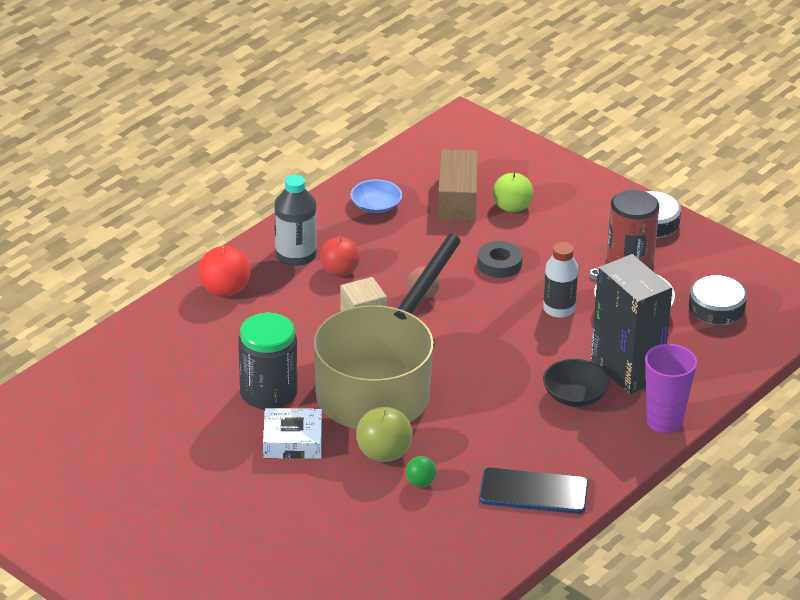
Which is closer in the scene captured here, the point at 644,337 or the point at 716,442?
the point at 644,337

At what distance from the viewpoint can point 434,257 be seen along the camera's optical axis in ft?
12.39

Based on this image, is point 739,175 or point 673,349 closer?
point 673,349

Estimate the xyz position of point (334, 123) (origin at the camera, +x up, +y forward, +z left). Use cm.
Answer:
(36.7, 534.0, 13.6)

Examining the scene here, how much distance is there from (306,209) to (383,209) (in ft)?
0.60

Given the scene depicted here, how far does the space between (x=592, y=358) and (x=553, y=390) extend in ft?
0.33

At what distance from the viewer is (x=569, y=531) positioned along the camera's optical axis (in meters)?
3.49

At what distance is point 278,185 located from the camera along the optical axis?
516.2cm

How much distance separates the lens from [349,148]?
5.27 m

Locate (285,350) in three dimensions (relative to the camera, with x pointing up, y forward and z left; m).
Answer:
(-0.071, 3.618, 0.161)

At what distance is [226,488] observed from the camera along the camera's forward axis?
11.625 feet

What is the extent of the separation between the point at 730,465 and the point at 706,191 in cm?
82.7

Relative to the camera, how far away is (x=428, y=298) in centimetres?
387.3

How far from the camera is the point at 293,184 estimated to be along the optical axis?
12.715ft

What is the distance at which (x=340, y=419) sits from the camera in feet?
11.97

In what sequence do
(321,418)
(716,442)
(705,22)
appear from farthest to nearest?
(705,22) > (716,442) > (321,418)

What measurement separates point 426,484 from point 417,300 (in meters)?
0.32
